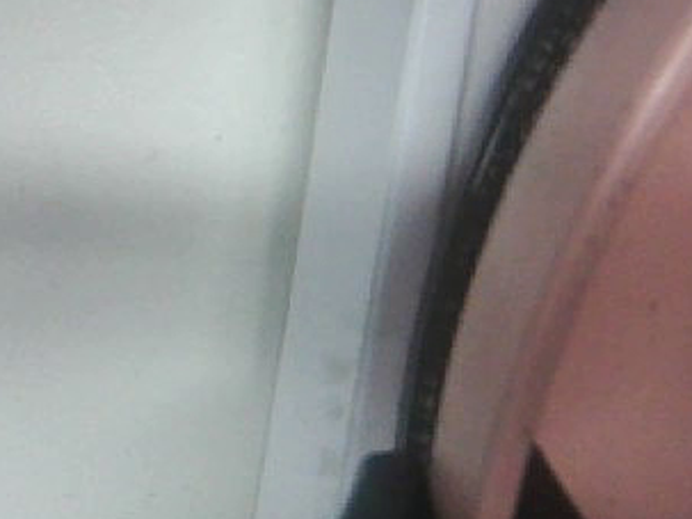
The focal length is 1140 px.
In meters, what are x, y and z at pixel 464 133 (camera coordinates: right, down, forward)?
(0.016, -0.017, 0.149)

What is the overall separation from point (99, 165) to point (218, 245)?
0.076ft

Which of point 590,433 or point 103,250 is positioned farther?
point 103,250

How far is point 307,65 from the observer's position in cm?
19.1

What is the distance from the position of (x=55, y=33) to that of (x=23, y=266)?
0.118 feet

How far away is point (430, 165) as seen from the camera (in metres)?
0.15

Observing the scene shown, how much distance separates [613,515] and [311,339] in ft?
0.19

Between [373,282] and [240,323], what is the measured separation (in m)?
0.05

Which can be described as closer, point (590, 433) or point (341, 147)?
point (590, 433)

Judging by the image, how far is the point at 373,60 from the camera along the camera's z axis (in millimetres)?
156

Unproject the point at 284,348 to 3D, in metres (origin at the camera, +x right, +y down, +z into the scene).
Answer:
(-0.010, 0.014, 0.181)

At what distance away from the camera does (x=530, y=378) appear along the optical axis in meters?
0.09

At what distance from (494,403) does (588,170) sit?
0.070 ft

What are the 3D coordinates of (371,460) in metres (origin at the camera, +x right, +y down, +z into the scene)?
(0.003, 0.020, 0.112)

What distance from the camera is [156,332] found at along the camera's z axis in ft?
0.62

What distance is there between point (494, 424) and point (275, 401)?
9.3 cm

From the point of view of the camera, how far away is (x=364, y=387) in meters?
0.15

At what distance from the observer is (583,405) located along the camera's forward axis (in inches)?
4.85

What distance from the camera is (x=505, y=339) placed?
0.10 m

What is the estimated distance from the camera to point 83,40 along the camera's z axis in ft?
0.58
